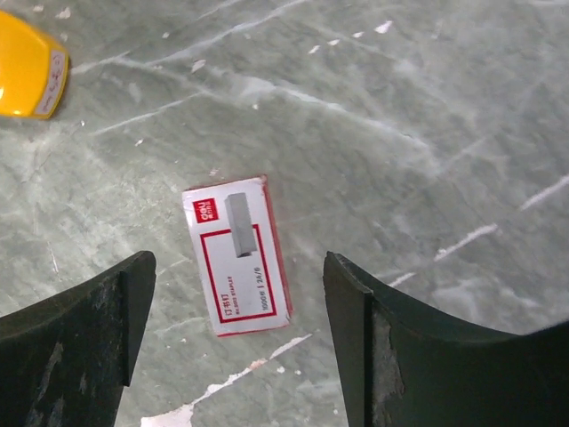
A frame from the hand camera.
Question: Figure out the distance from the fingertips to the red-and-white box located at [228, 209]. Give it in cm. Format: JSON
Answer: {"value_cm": 2.9}

